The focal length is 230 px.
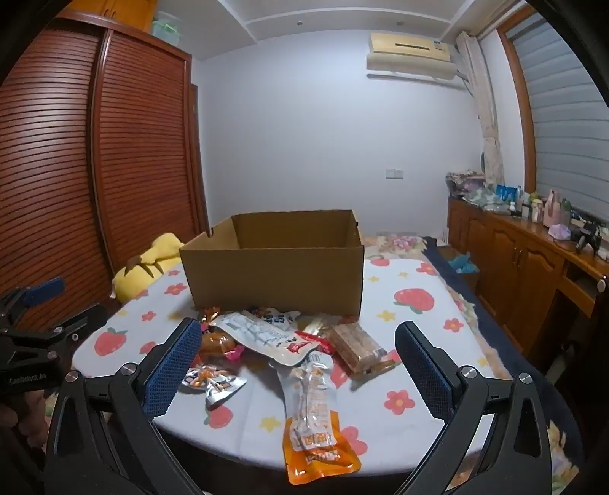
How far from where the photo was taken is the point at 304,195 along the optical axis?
2207 millimetres

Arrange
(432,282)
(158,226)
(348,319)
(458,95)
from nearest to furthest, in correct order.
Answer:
(348,319) → (432,282) → (158,226) → (458,95)

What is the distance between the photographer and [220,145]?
7.048 feet

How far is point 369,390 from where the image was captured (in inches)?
9.00

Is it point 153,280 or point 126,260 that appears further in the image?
point 126,260

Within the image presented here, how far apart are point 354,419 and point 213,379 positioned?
170 mm

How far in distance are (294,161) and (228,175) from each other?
0.70m

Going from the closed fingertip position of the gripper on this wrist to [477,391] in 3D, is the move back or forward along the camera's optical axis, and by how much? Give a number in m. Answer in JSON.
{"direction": "back", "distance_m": 0.080}

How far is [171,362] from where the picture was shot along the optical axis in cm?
7.5

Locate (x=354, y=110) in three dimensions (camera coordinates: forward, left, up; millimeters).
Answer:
(1818, -511, 1300)

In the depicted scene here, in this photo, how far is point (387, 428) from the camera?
6.97 inches

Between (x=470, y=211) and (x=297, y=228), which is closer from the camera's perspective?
(x=297, y=228)

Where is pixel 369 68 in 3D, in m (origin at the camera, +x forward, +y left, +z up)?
(1.574, -0.639, 1.667)

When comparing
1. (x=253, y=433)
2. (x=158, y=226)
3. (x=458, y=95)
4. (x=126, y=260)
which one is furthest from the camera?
(x=458, y=95)

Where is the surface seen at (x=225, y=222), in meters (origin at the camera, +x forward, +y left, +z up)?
(0.537, 0.175, 0.073)

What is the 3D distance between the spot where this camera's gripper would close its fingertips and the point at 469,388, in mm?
95

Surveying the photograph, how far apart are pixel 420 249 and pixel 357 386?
127.2 cm

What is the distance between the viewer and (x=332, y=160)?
203.6 centimetres

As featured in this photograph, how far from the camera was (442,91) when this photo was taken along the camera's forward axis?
5.082ft

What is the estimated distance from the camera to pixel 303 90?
5.976ft

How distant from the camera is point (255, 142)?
208.9cm

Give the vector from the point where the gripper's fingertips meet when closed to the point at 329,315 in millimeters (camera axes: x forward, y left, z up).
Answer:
(232, -48, -64)

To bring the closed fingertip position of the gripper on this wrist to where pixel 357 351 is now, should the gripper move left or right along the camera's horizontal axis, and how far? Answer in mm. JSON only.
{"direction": "right", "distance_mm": 70}

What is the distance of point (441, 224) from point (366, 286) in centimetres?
208.8

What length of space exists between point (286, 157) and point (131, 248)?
164.4 centimetres

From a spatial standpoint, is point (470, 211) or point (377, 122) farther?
point (377, 122)

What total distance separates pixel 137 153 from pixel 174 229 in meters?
0.49
